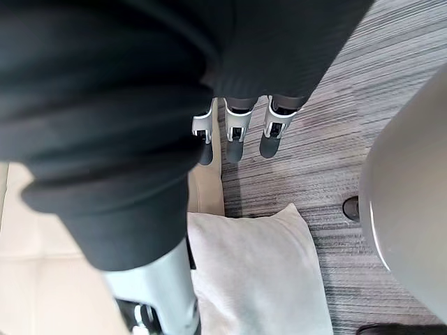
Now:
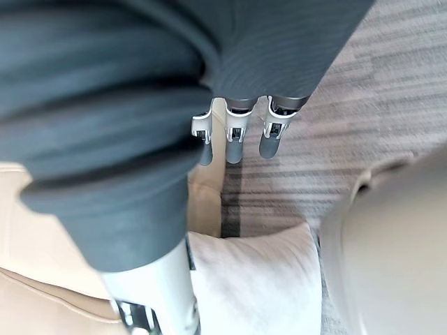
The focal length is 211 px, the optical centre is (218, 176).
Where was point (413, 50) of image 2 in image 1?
[389, 79]
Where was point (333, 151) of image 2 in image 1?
[326, 187]
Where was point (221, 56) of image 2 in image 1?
on the gripper
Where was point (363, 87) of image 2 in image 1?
[345, 122]
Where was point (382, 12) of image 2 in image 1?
[352, 45]
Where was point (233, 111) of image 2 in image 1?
on the gripper
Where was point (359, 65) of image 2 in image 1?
[337, 101]
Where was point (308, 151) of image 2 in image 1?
[302, 190]
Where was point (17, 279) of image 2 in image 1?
out of view
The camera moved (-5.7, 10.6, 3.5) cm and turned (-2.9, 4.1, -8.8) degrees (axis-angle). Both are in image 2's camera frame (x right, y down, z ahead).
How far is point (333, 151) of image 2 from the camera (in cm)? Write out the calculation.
Same point in image 1: (326, 187)
Lens distortion: small
With the camera's turn undone = (326, 187) rotated by (2.9, -4.1, 8.8) degrees = (305, 191)
Parallax in y = 191 - 151 = 40 px
Pixels from centre = 191 - 176 = 15 px
Depth = (focal length * move down - pixels from centre * move ahead) / parallax = (211 * 10.6 - 15 * 3.5) / 40 = (2236.6 - 52.5) / 40 = 2184.1 / 40 = 54.6 cm
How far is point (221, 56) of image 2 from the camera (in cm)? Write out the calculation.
Same point in image 1: it moves with the camera, so can't triangulate
Estimated depth: about 6.3 cm
